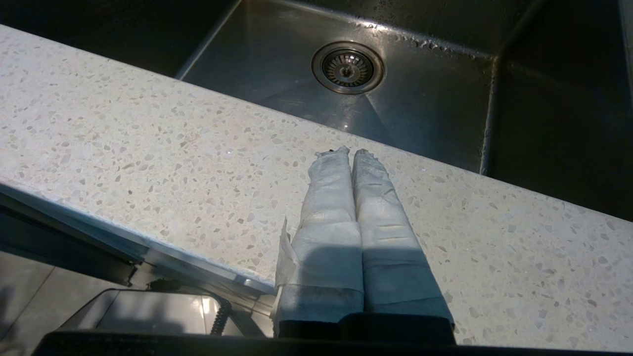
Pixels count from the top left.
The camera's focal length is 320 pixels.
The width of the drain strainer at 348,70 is 0.12 metres.
